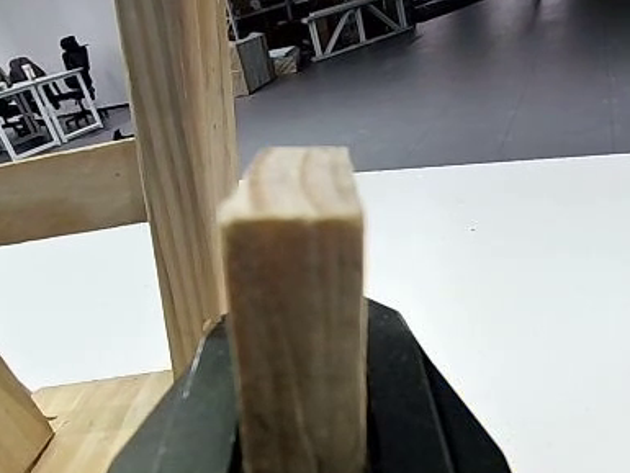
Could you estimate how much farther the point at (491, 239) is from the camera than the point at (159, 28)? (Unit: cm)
The extra depth of the point at (491, 239) over the point at (159, 28) is 21.5 centimetres.
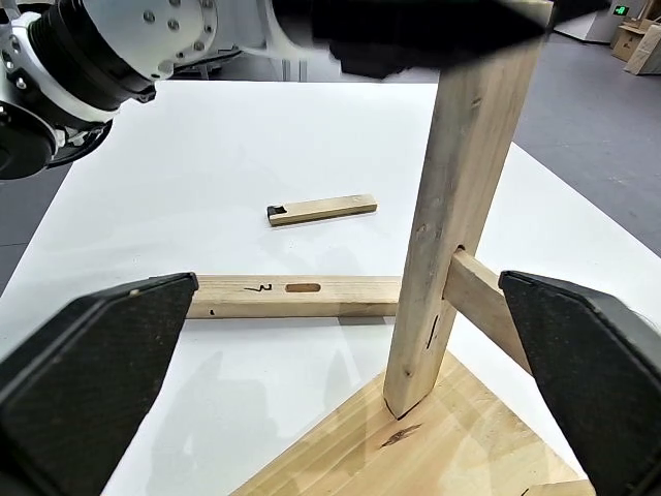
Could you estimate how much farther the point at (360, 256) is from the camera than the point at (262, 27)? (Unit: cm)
The extra depth of the point at (360, 256) over the point at (262, 27) is 17.8 centimetres.
